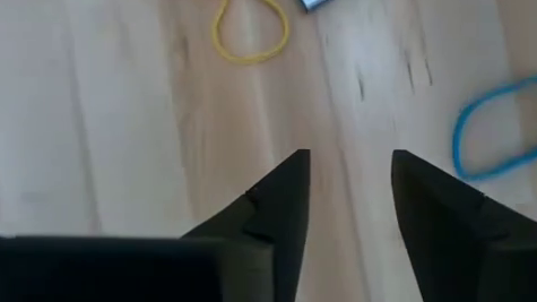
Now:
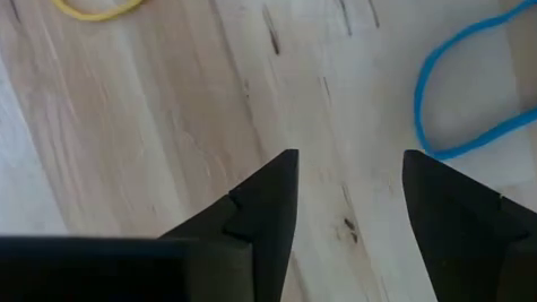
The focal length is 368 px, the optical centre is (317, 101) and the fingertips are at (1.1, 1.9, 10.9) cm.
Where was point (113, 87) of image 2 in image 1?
[246, 112]
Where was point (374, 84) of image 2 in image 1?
[427, 124]
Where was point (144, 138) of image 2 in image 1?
[262, 156]
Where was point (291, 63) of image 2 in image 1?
[371, 106]
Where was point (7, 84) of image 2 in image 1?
[171, 102]
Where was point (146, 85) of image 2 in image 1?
[269, 114]
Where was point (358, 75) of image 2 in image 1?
[416, 117]
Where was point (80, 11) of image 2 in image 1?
[231, 55]
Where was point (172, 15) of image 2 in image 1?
[294, 65]
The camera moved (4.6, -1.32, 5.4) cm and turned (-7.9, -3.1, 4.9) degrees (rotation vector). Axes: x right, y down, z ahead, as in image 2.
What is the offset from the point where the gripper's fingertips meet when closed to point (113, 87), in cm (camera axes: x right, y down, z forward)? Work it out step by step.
In image 1: (246, 112)
Lens distortion: small
With the camera's turn undone = (246, 112) rotated by (7.9, 3.1, -4.9) degrees = (265, 66)
Shift in x = 265 - 113 = 152 px
Pixels from centre = 265 - 317 = -52 px
Depth = (focal length · move right - pixels from centre · move ahead) / shift = (368 · 4.6 - (-52) · 5.4) / 152 = (1692.8 - (-280.8)) / 152 = 1973.6 / 152 = 13.0 cm
Right of the camera = (x - centre x) · depth / focal length = (113 - 317) · 13.0 / 368 = -7.2 cm
Down from the camera = (y - centre y) · depth / focal length = (87 - 101) · 13.0 / 368 = -0.5 cm
From the fingertips = (right, down, depth) - fingertips = (-7.2, -0.5, 13.0) - (1.1, 1.9, 10.9) = (-8.3, -2.4, 2.1) cm
Would closing now pinch that exact spot? no
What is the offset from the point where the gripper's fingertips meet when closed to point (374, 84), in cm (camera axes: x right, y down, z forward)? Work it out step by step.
In image 1: (427, 124)
Lens distortion: small
With the camera's turn undone = (427, 124) rotated by (7.9, 3.1, -4.9) degrees = (449, 63)
Shift in x = 449 - 374 = 75 px
Pixels from centre = 449 - 317 = 132 px
Depth = (focal length · move right - pixels from centre · move ahead) / shift = (368 · 4.6 - 132 · 5.4) / 75 = (1692.8 - 712.8) / 75 = 980 / 75 = 13.1 cm
Right of the camera = (x - centre x) · depth / focal length = (374 - 317) · 13.1 / 368 = 2.0 cm
Down from the camera = (y - centre y) · depth / focal length = (84 - 101) · 13.1 / 368 = -0.6 cm
From the fingertips = (right, down, depth) - fingertips = (2.0, -0.6, 13.1) - (1.1, 1.9, 10.9) = (0.9, -2.5, 2.2) cm
Would closing now pinch that exact spot? no
